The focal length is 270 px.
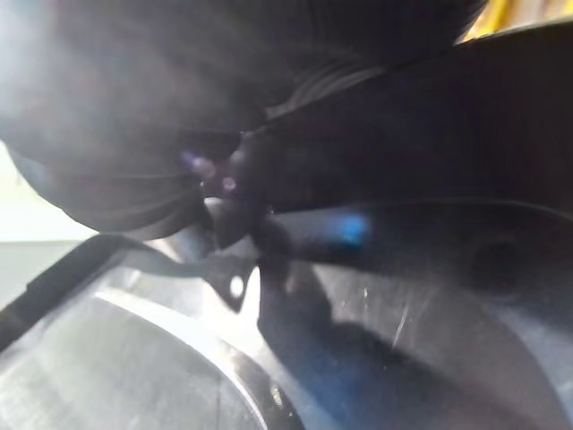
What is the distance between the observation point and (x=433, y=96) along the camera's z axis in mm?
87

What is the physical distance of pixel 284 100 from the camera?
0.175ft

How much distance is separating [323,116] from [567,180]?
65mm

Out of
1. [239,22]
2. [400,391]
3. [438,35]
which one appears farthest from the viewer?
[438,35]

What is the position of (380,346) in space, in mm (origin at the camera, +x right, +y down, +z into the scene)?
(26, 31, 69)

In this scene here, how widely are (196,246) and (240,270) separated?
0.082ft

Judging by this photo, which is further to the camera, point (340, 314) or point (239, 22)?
point (340, 314)

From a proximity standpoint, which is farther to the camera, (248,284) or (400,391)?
(248,284)

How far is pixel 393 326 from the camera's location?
0.237ft

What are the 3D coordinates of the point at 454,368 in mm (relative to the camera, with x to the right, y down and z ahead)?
(40, 32, 61)

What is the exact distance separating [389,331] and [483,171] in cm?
5.8

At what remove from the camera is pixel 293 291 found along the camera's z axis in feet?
0.297

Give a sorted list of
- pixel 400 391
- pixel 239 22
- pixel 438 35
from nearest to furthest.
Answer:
pixel 239 22 → pixel 400 391 → pixel 438 35

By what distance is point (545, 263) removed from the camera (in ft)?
0.209

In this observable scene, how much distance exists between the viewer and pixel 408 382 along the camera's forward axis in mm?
62

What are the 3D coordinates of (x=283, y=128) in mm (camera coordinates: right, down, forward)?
(1, -31, 86)

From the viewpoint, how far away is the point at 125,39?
0.106ft

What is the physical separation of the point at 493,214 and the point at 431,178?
22 mm

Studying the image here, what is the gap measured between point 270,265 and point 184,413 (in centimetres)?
5.1

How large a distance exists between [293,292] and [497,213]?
6.9 cm

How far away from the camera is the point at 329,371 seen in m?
0.066

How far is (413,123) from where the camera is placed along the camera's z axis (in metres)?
0.092

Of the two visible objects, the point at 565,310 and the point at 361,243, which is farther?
the point at 361,243
